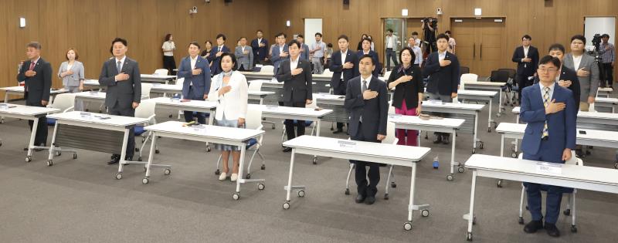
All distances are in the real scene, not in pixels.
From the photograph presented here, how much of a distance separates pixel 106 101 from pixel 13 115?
126cm

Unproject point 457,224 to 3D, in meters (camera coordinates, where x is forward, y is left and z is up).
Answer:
(4.70, -1.25, -0.87)

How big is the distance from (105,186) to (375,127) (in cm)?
293

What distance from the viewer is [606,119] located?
652 centimetres

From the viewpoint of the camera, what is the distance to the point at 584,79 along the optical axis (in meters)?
7.20

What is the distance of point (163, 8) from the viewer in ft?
57.4

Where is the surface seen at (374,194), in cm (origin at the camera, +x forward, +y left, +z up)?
(533, -62, -70)

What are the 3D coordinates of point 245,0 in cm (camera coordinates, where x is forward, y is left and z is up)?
(2092, 238, 453)

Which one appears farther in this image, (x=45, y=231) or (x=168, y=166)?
(x=168, y=166)

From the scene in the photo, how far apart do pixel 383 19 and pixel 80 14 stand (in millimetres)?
10201

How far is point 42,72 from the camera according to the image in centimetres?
764

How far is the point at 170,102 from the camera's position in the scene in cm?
796

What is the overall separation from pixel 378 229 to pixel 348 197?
940 millimetres

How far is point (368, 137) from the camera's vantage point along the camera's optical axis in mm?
5215

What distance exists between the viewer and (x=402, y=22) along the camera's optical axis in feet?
65.5

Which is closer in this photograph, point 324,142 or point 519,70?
point 324,142

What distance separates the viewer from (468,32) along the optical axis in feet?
62.2

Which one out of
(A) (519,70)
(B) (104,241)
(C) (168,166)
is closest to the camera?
(B) (104,241)

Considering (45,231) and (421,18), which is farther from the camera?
(421,18)

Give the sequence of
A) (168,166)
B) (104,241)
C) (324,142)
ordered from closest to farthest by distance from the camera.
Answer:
(104,241)
(324,142)
(168,166)

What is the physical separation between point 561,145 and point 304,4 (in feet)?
58.1

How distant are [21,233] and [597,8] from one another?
57.4ft

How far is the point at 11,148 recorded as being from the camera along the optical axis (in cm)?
786
